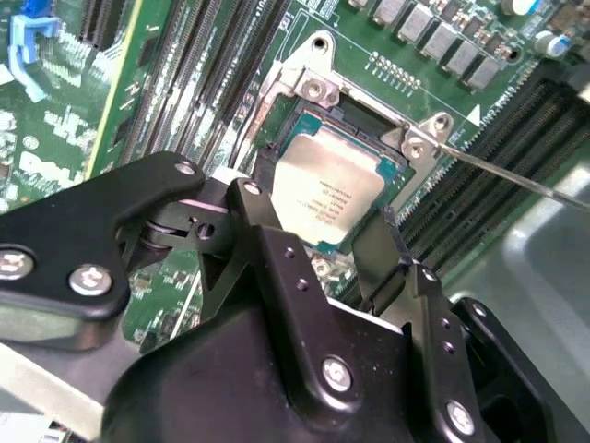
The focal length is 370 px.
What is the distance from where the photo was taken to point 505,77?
0.13 meters

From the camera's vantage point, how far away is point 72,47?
0.412 ft

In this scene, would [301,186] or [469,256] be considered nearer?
[301,186]

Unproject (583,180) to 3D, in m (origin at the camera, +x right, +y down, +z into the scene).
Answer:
(0.123, -0.017, 0.153)

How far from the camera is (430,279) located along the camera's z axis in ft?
0.37

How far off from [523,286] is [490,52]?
0.10 metres

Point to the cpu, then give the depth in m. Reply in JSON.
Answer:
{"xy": [324, 190], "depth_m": 0.149}

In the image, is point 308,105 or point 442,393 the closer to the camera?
point 442,393

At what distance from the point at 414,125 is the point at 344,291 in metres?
0.09

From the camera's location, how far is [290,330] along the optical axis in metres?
0.07

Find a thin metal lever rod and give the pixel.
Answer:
[516,176]

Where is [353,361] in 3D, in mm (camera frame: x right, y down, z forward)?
(11, 26, 66)

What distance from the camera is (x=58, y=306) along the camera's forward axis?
5.5cm

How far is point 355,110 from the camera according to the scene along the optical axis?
0.14 m

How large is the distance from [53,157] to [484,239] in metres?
0.19

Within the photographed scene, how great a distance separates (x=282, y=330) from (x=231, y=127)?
0.310 ft

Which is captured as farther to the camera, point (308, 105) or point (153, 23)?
point (308, 105)

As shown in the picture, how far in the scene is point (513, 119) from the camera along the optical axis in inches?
5.51

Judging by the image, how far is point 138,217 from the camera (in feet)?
0.27
